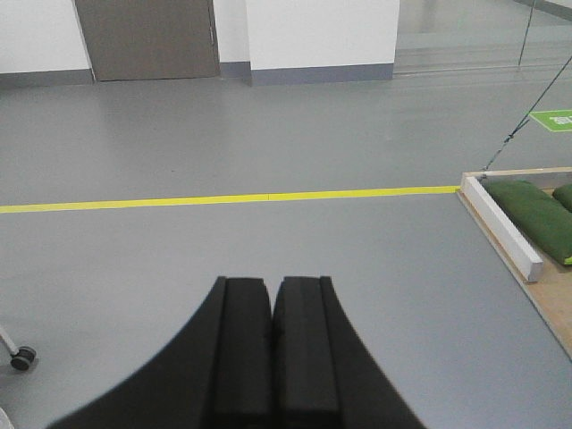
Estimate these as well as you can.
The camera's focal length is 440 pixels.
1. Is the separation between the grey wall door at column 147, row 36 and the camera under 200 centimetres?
nope
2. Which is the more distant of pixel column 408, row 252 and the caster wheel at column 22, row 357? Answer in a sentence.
Comparing how far pixel column 408, row 252 and the caster wheel at column 22, row 357 are from the camera, the farther is pixel column 408, row 252.
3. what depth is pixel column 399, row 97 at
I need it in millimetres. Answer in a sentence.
Seen from the camera, pixel column 399, row 97 lies at a depth of 2688 millimetres.
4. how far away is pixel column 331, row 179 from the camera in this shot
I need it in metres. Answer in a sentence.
From the viewpoint of this photo, pixel column 331, row 179 is 1.916 metres away.
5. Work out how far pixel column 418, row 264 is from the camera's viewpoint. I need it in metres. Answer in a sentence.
Measured from the camera, pixel column 418, row 264 is 1.429 metres away.
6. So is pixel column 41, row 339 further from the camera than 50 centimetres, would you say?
yep
